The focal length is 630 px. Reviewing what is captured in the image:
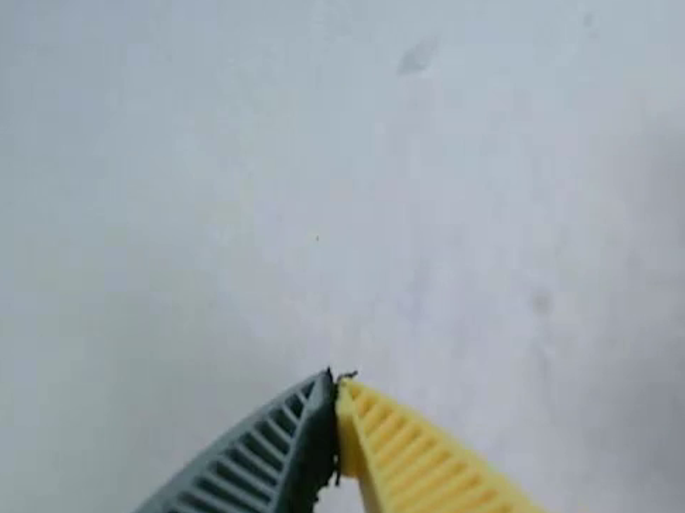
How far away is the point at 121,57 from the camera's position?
343mm

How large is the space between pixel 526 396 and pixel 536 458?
0.065ft

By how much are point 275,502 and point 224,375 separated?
5.46 inches

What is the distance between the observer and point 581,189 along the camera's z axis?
0.797 feet

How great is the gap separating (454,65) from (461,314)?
0.132 m

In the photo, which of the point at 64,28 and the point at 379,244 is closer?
the point at 379,244

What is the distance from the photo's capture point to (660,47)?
10.93 inches

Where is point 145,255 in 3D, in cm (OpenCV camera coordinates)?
(-8.0, 0.0, 26.4)

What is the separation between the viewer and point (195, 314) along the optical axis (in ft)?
0.798

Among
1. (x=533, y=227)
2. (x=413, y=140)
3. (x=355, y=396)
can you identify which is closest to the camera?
(x=355, y=396)

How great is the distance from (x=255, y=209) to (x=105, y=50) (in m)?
0.150

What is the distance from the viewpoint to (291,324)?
233mm

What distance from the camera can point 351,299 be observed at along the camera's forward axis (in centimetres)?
23.4

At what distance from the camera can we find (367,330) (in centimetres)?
22.6

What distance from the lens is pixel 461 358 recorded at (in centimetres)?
21.3

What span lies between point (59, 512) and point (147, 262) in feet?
0.316

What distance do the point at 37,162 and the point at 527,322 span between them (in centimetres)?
23.5

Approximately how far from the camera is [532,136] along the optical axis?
263 millimetres

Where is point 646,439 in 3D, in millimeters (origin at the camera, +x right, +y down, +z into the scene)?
(92, 55, 187)

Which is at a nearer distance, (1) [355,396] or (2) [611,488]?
(1) [355,396]

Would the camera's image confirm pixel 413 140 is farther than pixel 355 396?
Yes

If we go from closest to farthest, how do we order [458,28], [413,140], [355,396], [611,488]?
[355,396] < [611,488] < [413,140] < [458,28]

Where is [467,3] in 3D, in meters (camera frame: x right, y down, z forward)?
(0.062, -0.126, 0.319)
